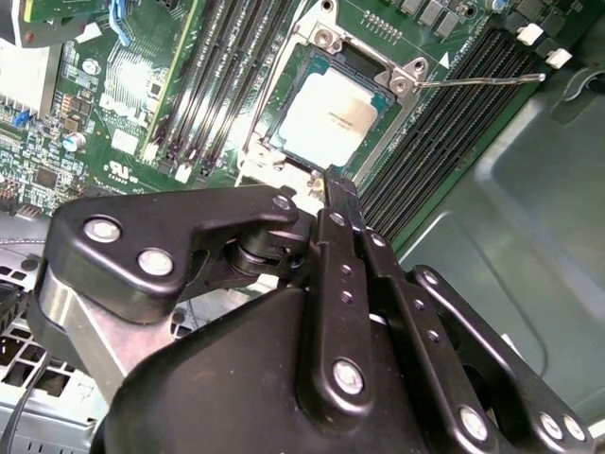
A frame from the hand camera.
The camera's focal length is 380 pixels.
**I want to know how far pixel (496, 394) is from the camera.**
It's 9.4 centimeters away.

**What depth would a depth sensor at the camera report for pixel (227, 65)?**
The depth is 18.8 centimeters.

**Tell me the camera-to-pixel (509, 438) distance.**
About 8.3 centimeters.

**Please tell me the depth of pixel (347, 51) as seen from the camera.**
18.7 centimeters from the camera.

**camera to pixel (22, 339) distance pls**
It's roughly 23.5 centimeters from the lens.

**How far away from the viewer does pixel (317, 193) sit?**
About 22.4 centimeters from the camera.

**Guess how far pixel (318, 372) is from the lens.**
Pixel (318, 372) sits about 6.2 centimeters away.

